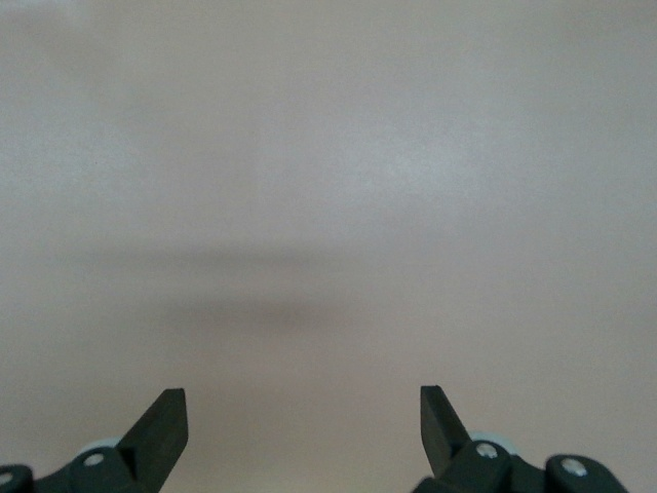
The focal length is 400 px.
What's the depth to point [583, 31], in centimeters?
55.4 cm
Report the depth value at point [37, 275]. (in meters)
0.632 m
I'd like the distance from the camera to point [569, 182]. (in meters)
0.580 m
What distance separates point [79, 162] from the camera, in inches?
23.9 in
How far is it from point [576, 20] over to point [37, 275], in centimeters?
89.8 cm
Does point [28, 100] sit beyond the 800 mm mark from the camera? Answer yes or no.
No
